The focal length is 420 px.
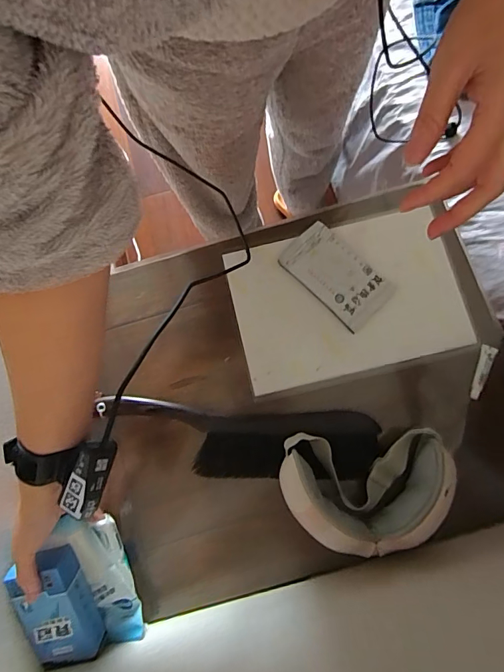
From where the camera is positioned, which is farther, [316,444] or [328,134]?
[328,134]

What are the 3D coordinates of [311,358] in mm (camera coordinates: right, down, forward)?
(79, 31, 564)

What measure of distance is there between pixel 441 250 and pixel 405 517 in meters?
0.35

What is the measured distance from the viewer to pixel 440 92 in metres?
0.25

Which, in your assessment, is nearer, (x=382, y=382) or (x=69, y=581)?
(x=69, y=581)

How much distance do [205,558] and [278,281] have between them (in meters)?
0.37

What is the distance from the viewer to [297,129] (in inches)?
32.08

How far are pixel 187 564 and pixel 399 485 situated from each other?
0.902 feet

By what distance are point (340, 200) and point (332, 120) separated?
11.48 inches

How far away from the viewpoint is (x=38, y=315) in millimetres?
339

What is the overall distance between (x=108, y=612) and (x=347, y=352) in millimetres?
422

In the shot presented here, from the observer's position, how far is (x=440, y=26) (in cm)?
75.1

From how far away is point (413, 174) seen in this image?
2.544 feet

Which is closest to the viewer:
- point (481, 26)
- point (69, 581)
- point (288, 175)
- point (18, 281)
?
point (481, 26)

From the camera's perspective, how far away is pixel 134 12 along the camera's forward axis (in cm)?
20.8

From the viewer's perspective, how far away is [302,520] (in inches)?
18.30

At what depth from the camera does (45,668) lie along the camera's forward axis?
45.1cm

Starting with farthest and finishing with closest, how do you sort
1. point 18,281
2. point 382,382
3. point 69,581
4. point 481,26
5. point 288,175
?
point 288,175 → point 382,382 → point 69,581 → point 18,281 → point 481,26

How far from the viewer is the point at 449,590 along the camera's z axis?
519 millimetres

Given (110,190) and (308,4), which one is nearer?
(110,190)

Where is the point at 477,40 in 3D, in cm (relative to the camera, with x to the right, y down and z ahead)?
(12.4, -16.2, 23.2)

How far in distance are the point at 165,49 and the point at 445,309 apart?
0.45 meters

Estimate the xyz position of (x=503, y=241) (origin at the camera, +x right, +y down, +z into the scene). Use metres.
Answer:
(0.403, -0.151, 0.677)
